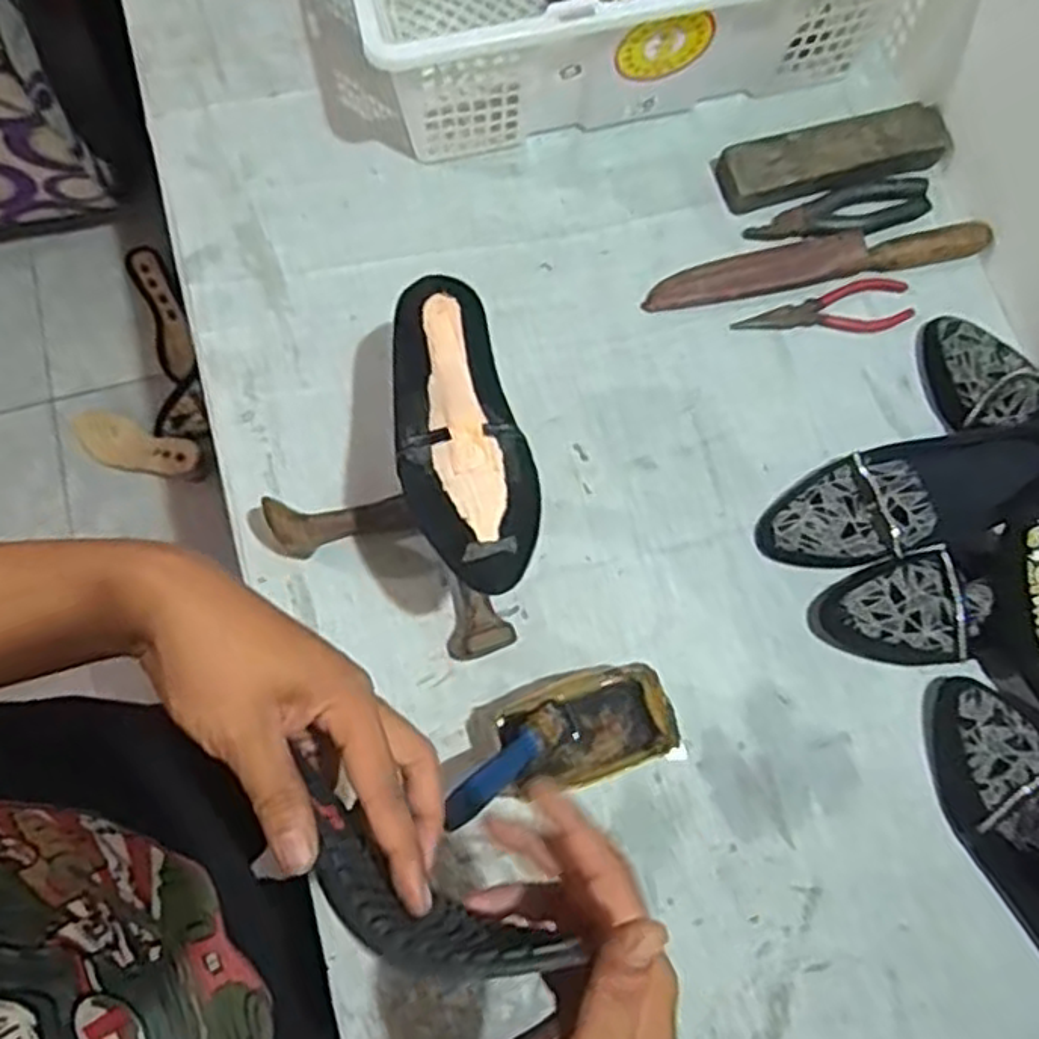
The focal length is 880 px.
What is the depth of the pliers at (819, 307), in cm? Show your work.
Edges: (743, 320), (905, 292)
Physical size across the line of sight ≈ 14.2 cm
Size in the image = √((905 - 743)² + (320 - 292)²) = 164 px
Depth = focal length × physical size / size in the image = 880 × 14.2 / 164 = 76.2 cm
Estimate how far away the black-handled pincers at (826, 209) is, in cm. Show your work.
Edges: (742, 234), (928, 197)
Physical size across the line of sight ≈ 16.7 cm
Size in the image = √((928 - 742)² + (234 - 197)²) = 190 px
Depth = focal length × physical size / size in the image = 880 × 16.7 / 190 = 77.3 cm
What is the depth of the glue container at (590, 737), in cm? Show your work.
Edges: (507, 792), (680, 732)
Physical size across the line of sight ≈ 13.3 cm
Size in the image = √((680 - 507)² + (792 - 732)²) = 183 px
Depth = focal length × physical size / size in the image = 880 × 13.3 / 183 = 64.0 cm
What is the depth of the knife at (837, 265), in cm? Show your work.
Edges: (649, 292), (993, 230)
Physical size across the line of sight ≈ 30.3 cm
Size in the image = √((993 - 649)² + (292 - 230)²) = 350 px
Depth = focal length × physical size / size in the image = 880 × 30.3 / 350 = 76.2 cm
